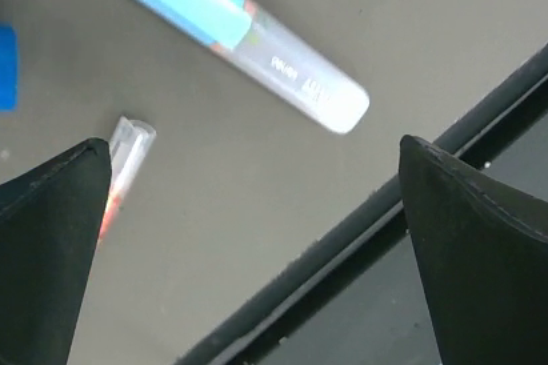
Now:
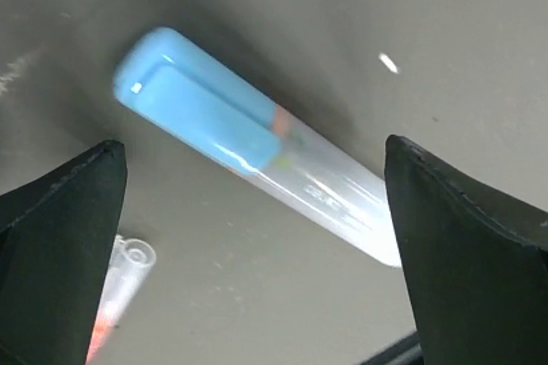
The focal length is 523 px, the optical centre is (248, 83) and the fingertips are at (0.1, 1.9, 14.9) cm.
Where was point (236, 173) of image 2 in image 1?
[216, 52]
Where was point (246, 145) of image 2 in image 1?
[224, 24]
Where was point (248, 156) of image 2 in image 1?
[226, 33]
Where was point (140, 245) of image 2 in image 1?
[142, 125]
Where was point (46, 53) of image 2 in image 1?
out of view
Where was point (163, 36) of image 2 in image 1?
out of view
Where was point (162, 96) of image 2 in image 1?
out of view
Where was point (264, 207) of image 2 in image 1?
[239, 84]
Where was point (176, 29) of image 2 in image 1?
out of view
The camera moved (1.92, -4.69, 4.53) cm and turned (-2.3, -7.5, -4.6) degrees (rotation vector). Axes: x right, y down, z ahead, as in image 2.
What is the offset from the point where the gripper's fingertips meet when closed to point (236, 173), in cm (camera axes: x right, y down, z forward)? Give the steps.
Match in image 1: (216, 52)
Lens distortion: small
Without the rotation = (216, 52) rotated by (2.3, 7.5, 4.6) degrees = (288, 31)
Parallax in y = 31 - 173 = -142 px
Pixels from centre = 31 - 83 = -52 px
Depth = (focal length × move down - pixels from centre × move ahead) / parallax = (523 × (-4.69) - (-52) × 4.53) / (-142) = (-2452.87 - (-235.56)) / (-142) = -2217.31 / (-142) = 15.6 cm
Right of the camera = (x - centre x) × depth / focal length = (236 - 248) × 15.6 / 523 = -0.4 cm
Down from the camera = (y - centre y) × depth / focal length = (173 - 83) × 15.6 / 523 = 2.7 cm
From the fingertips = (right, down, depth) - fingertips = (-0.4, 2.7, 15.6) - (0.1, 1.9, 14.9) = (-0.5, 0.8, 0.7) cm
Between the fingers? maybe
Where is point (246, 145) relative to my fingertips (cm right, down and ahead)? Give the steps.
Match in image 1: (224, 24)
Lens distortion: small
Without the rotation = (224, 24) rotated by (2.3, 7.5, 4.6) degrees = (298, 3)
Parallax in y = 3 - 145 = -142 px
Pixels from centre = 3 - 83 = -80 px
Depth = (focal length × move down - pixels from centre × move ahead) / parallax = (523 × (-4.69) - (-80) × 4.53) / (-142) = (-2452.87 - (-362.4)) / (-142) = -2090.47 / (-142) = 14.7 cm
Right of the camera = (x - centre x) × depth / focal length = (246 - 248) × 14.7 / 523 = -0.1 cm
Down from the camera = (y - centre y) × depth / focal length = (145 - 83) × 14.7 / 523 = 1.7 cm
From the fingertips = (right, down, depth) - fingertips = (-0.1, 1.7, 14.7) - (0.1, 1.9, 14.9) = (-0.2, -0.2, -0.2) cm
Between the fingers? yes
